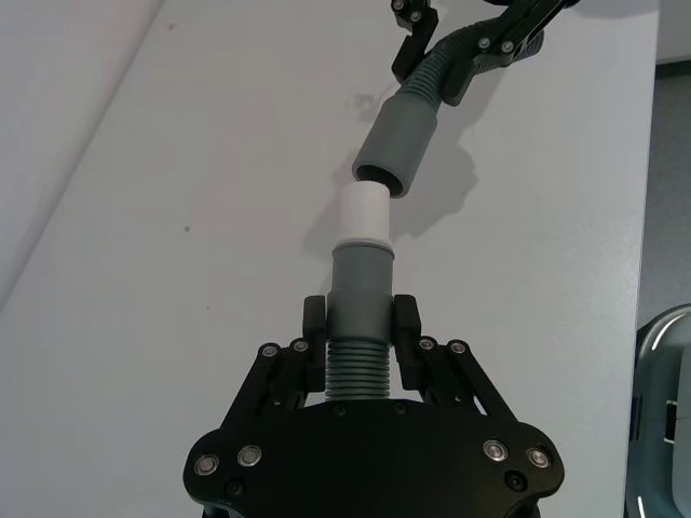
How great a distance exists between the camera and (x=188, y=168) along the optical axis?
39.5 centimetres

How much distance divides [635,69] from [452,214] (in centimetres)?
19.2

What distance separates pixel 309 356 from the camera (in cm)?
14.8

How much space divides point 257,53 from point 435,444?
46.1 cm

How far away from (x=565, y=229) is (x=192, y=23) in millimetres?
486

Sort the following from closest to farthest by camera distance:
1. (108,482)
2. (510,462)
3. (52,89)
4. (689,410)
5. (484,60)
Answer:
(510,462) → (484,60) → (108,482) → (52,89) → (689,410)

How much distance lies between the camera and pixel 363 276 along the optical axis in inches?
6.54

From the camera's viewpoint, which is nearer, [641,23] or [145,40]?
[641,23]

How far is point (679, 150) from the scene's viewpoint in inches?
44.34

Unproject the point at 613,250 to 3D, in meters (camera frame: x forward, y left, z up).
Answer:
(0.278, -0.178, 0.007)

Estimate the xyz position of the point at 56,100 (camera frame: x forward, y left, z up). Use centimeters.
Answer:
(43.2, 29.6, 16.4)

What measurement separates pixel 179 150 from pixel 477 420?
38.3 cm

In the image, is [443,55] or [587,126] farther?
[587,126]

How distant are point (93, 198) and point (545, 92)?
1.360 feet

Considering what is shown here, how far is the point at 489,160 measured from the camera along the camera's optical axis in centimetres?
32.8

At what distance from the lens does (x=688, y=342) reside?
80.9 centimetres

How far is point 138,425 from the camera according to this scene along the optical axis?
28.8 centimetres

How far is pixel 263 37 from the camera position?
0.474m

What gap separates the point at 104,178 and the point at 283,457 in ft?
1.302

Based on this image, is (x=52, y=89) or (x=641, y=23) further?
(x=52, y=89)

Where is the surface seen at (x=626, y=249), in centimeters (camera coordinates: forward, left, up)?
(27.6, -18.5, 0.7)

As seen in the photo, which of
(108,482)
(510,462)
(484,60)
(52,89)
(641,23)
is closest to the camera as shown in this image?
(510,462)

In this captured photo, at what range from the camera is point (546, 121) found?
0.332m
